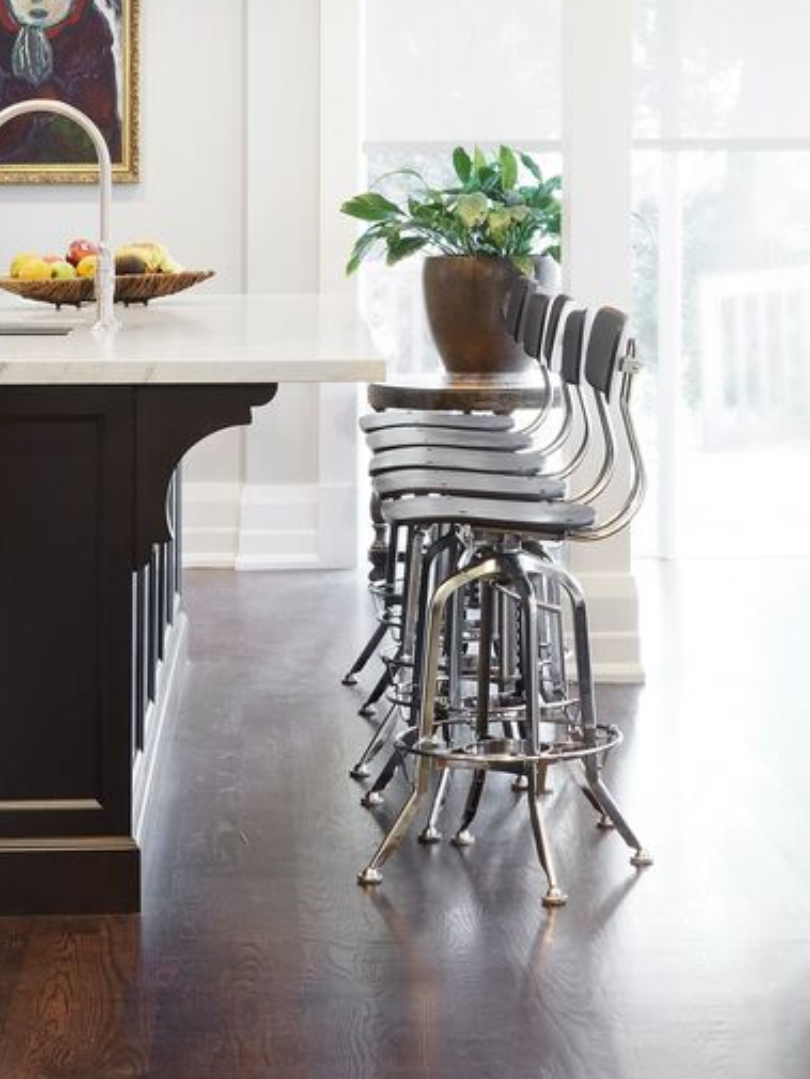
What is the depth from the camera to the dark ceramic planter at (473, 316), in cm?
638.7
